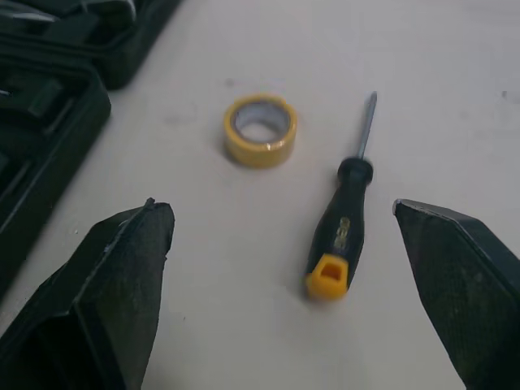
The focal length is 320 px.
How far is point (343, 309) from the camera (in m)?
0.148
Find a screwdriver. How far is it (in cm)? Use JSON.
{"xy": [338, 240], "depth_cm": 15.0}
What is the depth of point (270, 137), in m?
0.210
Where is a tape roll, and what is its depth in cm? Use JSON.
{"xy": [268, 110], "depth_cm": 20.9}
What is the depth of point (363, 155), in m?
0.205
